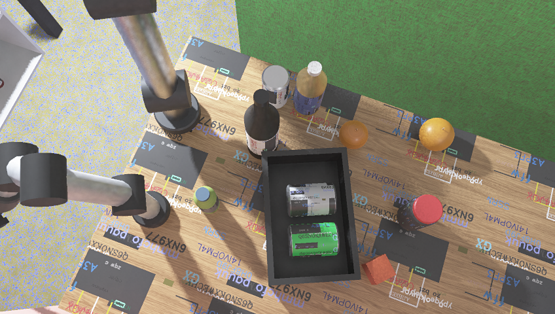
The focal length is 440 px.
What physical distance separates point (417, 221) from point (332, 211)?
0.186 meters

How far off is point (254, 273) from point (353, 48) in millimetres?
873

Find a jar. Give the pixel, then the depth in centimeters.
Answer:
[419, 212], 93.2 centimeters

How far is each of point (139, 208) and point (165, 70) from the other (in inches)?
10.78

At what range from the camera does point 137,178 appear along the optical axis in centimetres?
85.1

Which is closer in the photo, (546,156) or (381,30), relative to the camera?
(381,30)

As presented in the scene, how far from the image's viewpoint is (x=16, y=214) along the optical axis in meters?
1.790

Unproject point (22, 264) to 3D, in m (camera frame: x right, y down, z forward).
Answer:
(-1.010, 0.427, 1.737)

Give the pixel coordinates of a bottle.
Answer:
[261,125]

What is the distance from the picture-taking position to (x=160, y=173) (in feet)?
3.523

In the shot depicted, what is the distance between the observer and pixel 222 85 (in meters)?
1.143

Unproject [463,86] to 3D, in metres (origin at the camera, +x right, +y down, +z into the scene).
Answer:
(0.629, -0.241, 1.486)

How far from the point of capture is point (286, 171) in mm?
1081

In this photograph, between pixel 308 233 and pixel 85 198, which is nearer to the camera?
pixel 85 198

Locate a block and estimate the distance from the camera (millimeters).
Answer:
[378, 269], 975 millimeters

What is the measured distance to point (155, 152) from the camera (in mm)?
1089

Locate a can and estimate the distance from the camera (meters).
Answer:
[276,84], 1.014 meters

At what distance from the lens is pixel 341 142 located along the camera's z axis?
3.559ft

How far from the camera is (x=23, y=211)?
5.885 feet

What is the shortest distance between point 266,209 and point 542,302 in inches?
26.62
